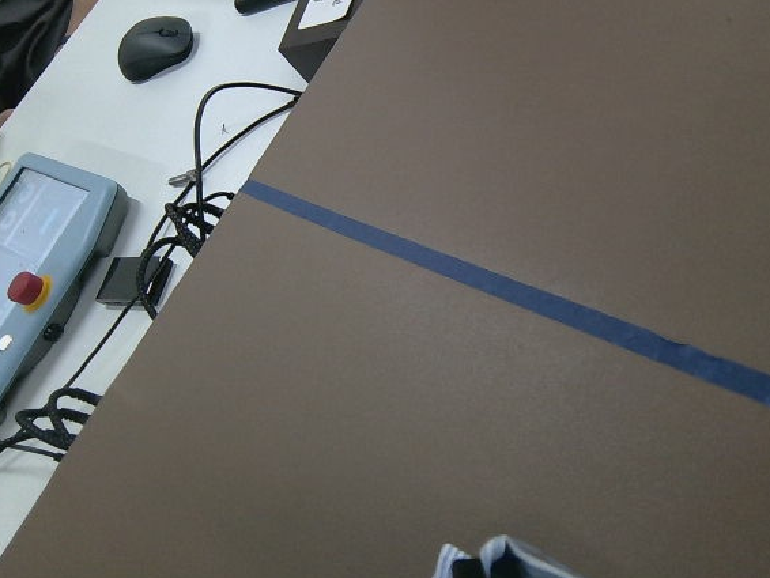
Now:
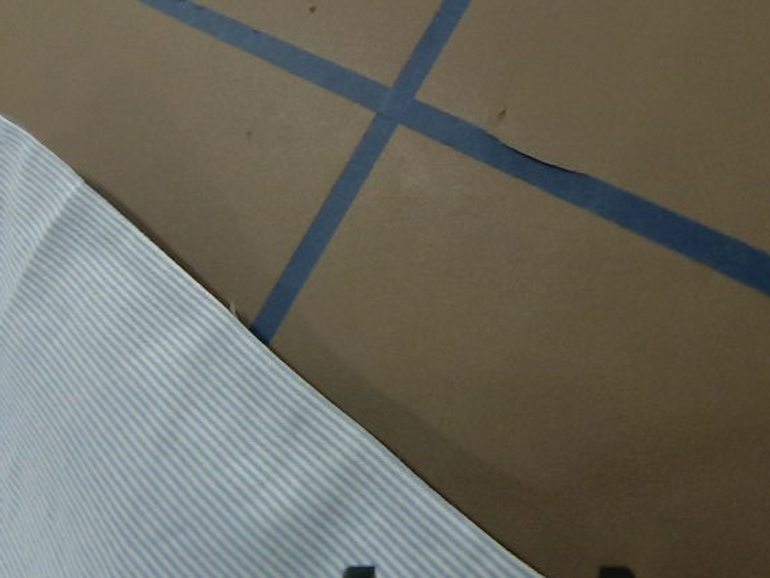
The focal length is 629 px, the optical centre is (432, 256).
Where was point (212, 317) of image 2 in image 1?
out of view
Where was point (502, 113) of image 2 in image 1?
out of view
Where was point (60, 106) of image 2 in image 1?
[510, 472]
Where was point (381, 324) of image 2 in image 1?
out of view
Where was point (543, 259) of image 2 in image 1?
out of view
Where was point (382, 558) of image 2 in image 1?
out of view
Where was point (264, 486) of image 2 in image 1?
out of view
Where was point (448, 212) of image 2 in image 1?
out of view
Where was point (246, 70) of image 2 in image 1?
out of view
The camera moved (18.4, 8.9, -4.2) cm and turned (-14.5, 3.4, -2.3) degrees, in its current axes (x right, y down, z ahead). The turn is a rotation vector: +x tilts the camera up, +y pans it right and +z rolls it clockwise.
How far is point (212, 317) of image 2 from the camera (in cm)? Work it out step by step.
Same point in image 1: out of view, so can't triangulate
Depth ≈ 22.1 cm
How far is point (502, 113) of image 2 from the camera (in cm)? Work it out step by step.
Same point in image 1: out of view, so can't triangulate
Depth ≈ 20.1 cm
